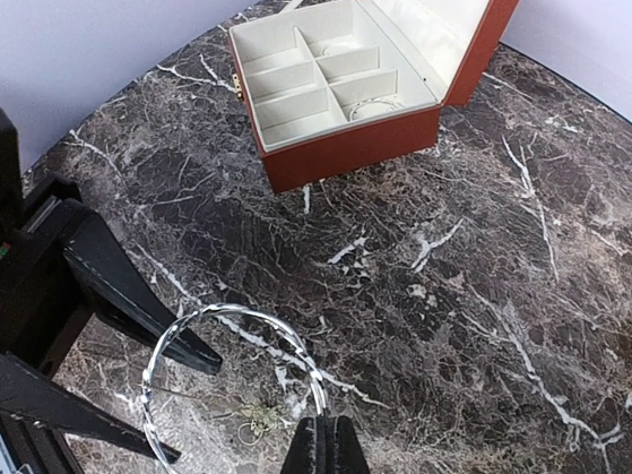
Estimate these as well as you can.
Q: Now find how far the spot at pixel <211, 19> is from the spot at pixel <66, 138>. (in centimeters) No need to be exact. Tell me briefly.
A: Somewhere around 32 cm.
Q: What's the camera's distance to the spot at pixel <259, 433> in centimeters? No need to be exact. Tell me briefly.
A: 27 cm, roughly.
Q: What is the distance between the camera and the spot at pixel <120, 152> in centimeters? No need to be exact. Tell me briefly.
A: About 43 cm.
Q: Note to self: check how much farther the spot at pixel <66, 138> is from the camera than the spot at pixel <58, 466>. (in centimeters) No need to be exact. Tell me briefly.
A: 20 cm.
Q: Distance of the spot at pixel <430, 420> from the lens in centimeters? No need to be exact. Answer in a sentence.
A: I'd say 26 cm.
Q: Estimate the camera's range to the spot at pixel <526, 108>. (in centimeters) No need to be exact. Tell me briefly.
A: Roughly 40 cm.
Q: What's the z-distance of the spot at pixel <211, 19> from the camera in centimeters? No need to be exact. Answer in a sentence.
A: That's 59 cm.
